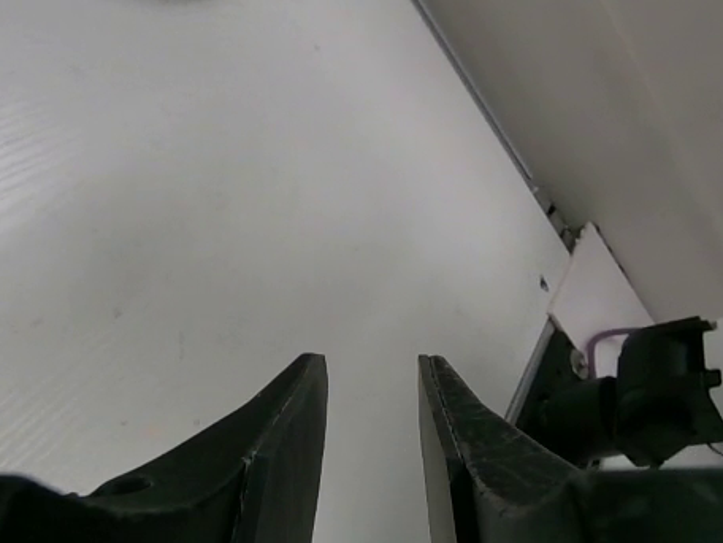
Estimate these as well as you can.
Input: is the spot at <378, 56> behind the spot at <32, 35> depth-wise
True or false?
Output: true
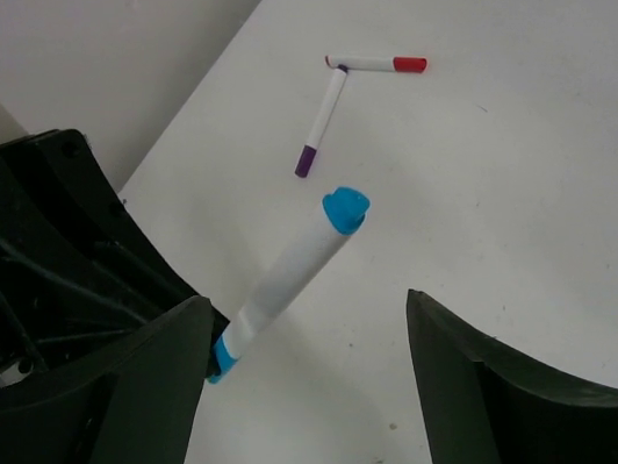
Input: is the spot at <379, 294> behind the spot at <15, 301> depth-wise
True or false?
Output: true
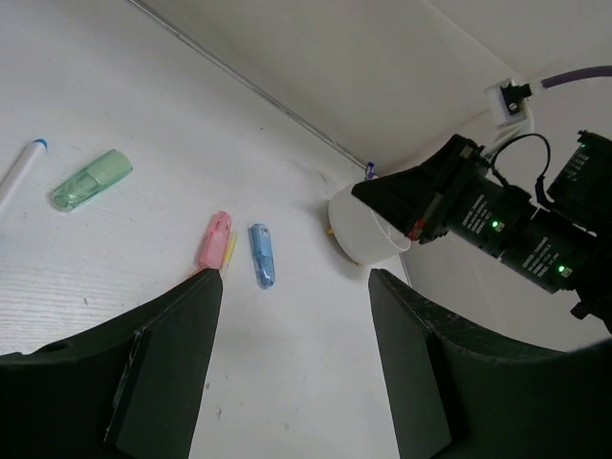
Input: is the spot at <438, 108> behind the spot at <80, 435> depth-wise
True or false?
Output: true
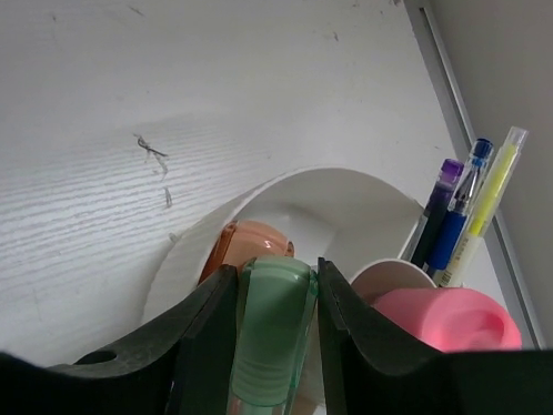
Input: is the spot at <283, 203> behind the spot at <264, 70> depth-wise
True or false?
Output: false
